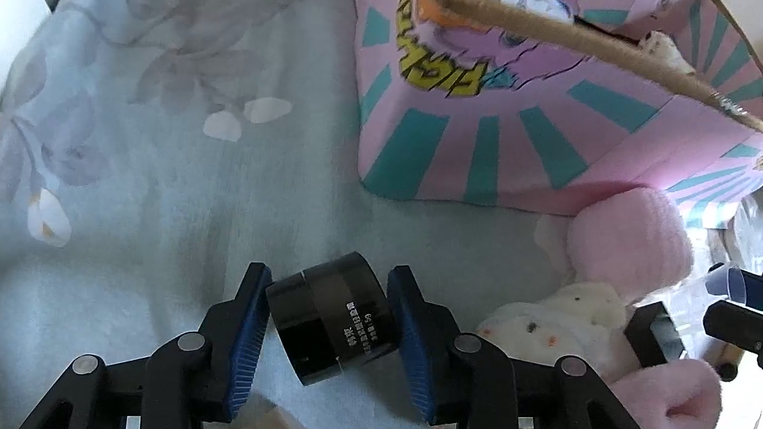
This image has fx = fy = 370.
If the image were flipped top to bottom before planning, on which side, right or left, would the pale blue floral cloth at (152, 205) appear? left
Would a gripper nudging the pale blue floral cloth at (152, 205) straight to the image's closest side edge push it right or left? left
